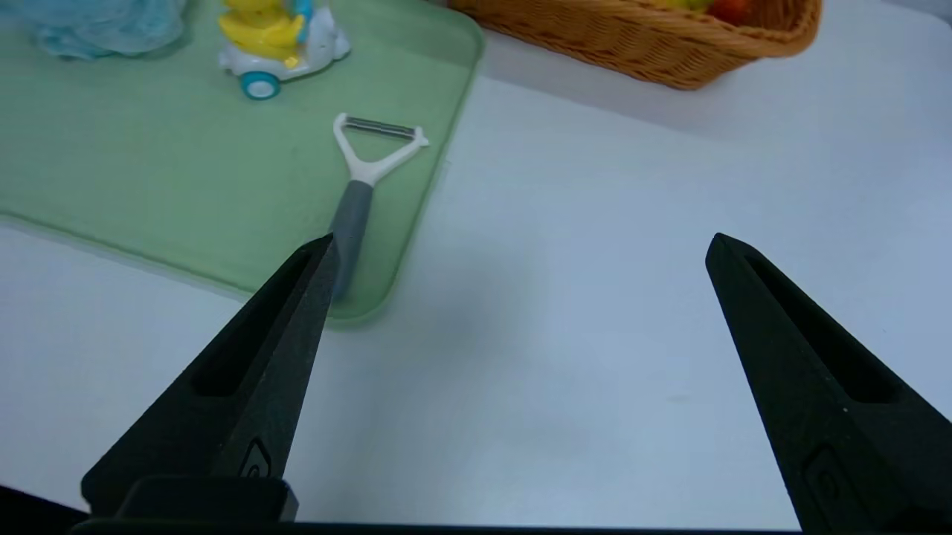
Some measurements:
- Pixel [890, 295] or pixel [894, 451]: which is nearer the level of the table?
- Pixel [890, 295] is lower.
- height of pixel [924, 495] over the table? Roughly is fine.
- It's 252 millimetres up.
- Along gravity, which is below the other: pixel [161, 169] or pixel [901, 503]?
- It's pixel [161, 169].
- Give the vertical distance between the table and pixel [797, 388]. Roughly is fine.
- It's 234 millimetres up.
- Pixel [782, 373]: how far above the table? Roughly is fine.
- Its height is 230 millimetres.
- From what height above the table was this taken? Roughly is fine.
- It's 315 millimetres up.
